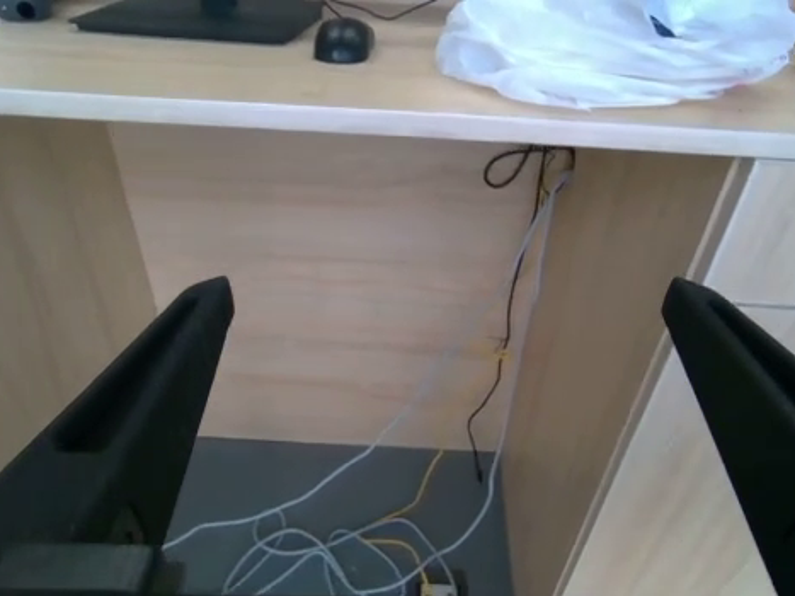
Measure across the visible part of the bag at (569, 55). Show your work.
Physical size ≈ 27.2 cm
Endpoints: (436, 55), (790, 55)
Size in the image = 790 - 436 = 354 px
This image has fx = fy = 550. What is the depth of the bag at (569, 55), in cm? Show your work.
Distance = focal length * physical size / size in the image = 550 * 27.2 / 354 = 42.3 cm
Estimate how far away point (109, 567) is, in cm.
6.2
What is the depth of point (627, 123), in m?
0.40
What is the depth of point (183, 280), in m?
1.06
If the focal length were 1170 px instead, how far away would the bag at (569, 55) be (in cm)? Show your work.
Distance = focal length * physical size / size in the image = 1170 * 27.2 / 354 = 89.9 cm
